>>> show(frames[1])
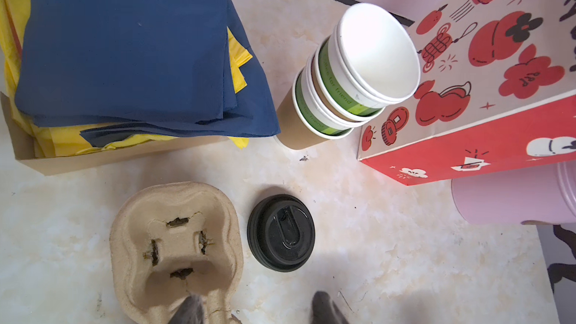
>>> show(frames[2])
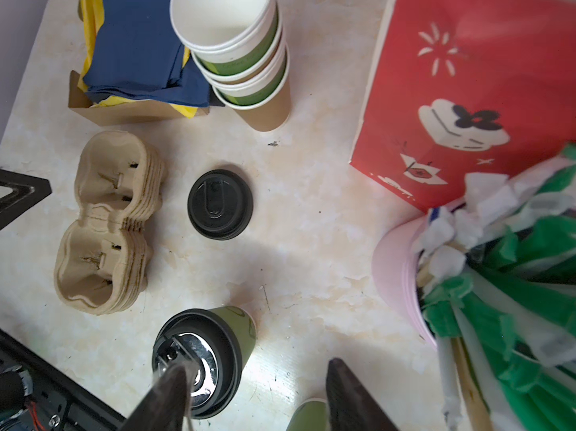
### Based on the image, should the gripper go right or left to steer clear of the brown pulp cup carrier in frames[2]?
Right.

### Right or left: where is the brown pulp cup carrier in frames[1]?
Left.

